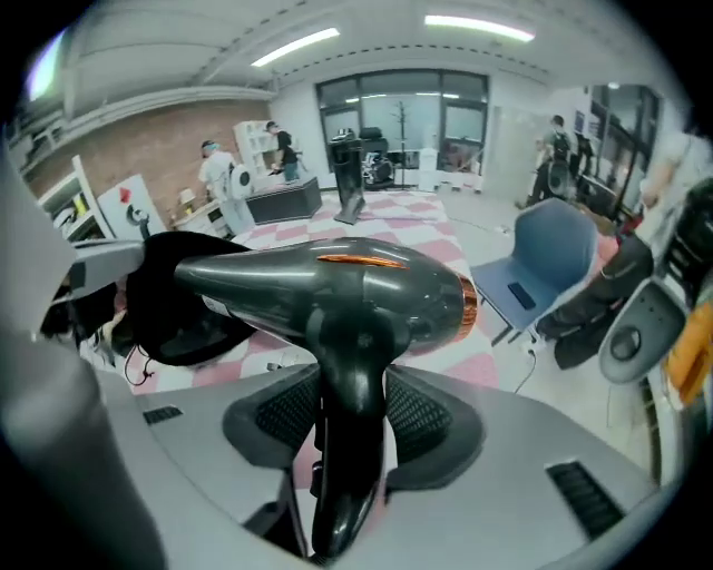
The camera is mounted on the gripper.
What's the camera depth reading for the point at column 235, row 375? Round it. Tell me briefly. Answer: Looks like 0.16 m.
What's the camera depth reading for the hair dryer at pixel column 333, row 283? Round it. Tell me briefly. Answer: Looks like 0.10 m.
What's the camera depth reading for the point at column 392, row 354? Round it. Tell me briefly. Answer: Looks like 0.10 m.
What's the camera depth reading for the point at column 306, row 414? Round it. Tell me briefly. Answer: Looks like 0.08 m.
